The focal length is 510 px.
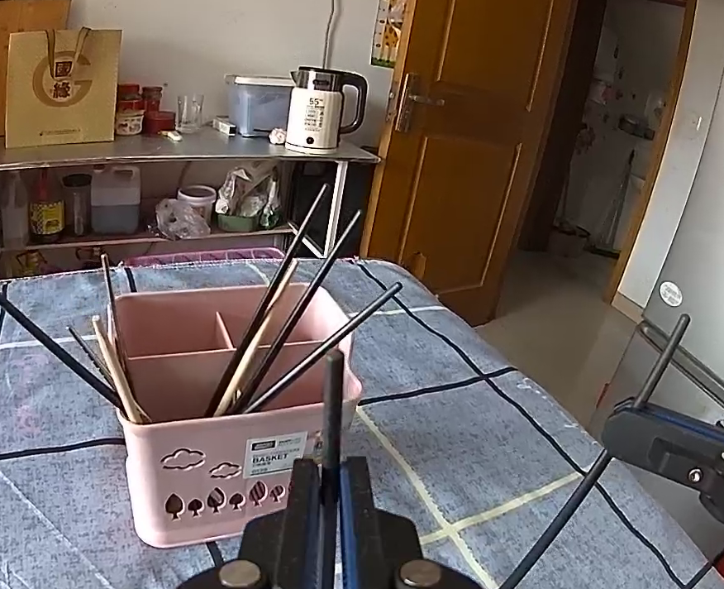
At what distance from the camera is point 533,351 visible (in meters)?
2.157

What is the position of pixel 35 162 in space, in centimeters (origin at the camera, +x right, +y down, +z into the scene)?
(-75.6, -33.0, 99.3)

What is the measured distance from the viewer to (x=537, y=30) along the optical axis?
1605 millimetres

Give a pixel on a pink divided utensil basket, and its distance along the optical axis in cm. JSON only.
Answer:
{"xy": [243, 425], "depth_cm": 27.5}

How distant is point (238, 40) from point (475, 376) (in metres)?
1.451

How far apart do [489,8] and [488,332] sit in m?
1.354

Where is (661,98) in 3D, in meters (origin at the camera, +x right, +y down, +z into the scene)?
(2.214, -1.479, 3.086)

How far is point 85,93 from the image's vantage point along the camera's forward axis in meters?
1.139

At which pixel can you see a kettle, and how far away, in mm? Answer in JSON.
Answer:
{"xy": [321, 107], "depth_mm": 1307}

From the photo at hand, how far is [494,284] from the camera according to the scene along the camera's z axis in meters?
2.174

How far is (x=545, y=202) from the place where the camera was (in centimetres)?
328.0

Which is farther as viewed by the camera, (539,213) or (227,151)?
(539,213)

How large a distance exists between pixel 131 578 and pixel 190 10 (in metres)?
1.634

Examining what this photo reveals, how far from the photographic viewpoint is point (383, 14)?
1719 millimetres

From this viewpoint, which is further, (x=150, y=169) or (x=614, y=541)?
(x=150, y=169)

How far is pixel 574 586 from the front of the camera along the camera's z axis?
316 millimetres

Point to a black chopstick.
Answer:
(331, 409)

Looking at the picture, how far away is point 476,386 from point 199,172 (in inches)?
54.91

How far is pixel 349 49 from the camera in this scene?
172.8 cm

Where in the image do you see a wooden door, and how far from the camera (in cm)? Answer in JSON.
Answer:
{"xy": [464, 62], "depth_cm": 148.9}

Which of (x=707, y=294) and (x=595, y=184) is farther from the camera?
(x=595, y=184)
